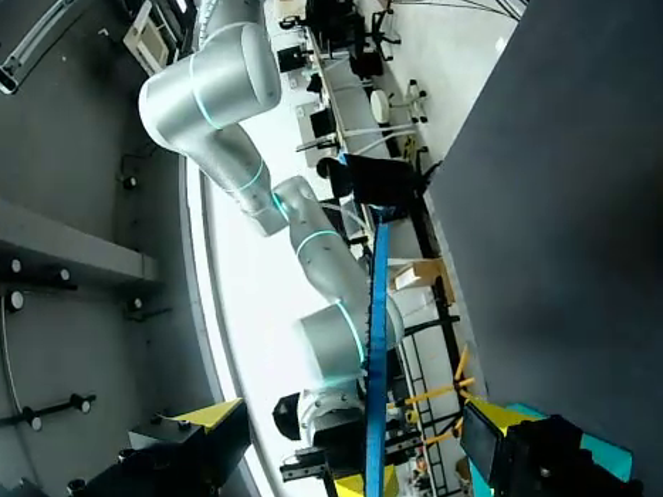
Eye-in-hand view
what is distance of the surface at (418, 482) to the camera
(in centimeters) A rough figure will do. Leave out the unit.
227
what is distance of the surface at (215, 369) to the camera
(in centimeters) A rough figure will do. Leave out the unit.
273
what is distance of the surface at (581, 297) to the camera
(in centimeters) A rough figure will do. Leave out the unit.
34
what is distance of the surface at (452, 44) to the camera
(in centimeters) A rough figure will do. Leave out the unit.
164
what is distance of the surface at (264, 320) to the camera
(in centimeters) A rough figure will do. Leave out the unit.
314
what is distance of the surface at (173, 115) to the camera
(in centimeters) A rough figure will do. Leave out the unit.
31
